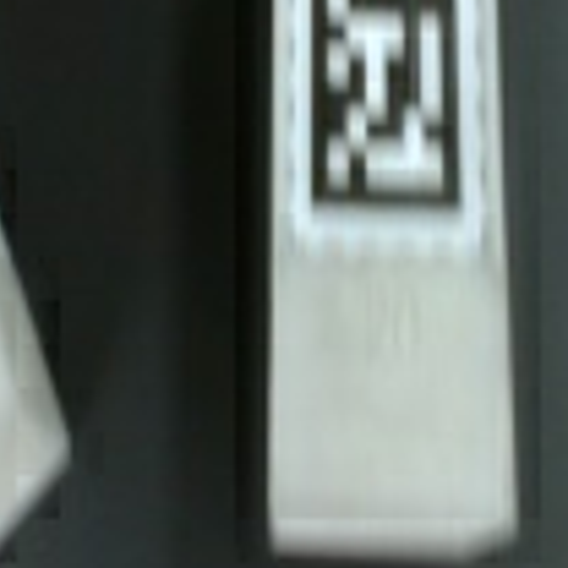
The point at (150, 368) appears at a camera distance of 140 mm.
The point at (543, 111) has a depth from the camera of 147 mm.
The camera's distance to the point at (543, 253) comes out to 143 mm.
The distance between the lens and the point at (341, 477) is 108 mm.
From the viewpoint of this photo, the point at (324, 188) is 113 mm away.
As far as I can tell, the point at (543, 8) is 149 mm from the camera.
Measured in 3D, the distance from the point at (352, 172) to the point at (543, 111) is 49 mm.
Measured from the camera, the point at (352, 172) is 113 mm away.
